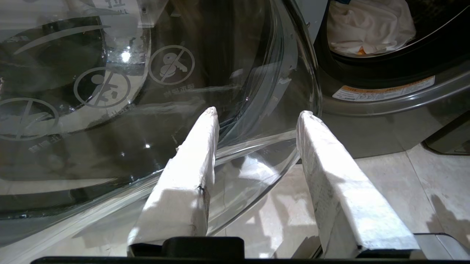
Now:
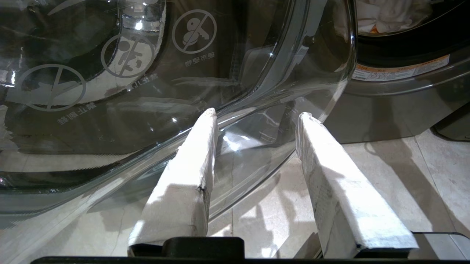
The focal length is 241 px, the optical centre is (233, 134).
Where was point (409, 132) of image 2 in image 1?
[400, 147]
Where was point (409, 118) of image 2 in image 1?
[399, 135]
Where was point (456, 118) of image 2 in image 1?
[445, 133]
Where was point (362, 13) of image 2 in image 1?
[349, 35]
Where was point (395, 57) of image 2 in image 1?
[383, 78]
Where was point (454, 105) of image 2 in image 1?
[443, 120]
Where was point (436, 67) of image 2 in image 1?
[423, 87]
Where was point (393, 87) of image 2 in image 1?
[382, 107]
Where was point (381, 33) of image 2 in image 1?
[368, 54]
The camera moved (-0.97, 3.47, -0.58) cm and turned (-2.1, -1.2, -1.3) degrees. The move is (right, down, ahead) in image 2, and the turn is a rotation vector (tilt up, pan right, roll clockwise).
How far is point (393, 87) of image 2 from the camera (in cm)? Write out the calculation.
Match in image 1: (382, 107)
Lens distortion: small
With the camera's turn undone = (382, 107) rotated by (2.1, 1.2, 1.3) degrees = (390, 101)
Parallax in y = 101 - 87 = 14 px
Pixels from centre = 101 - 134 = -33 px
Depth = (focal length * move down - pixels from centre * move ahead) / parallax = (241 * 3.47 - (-33) * (-0.58)) / 14 = (836.27 - 19.14) / 14 = 817.13 / 14 = 58.4 cm
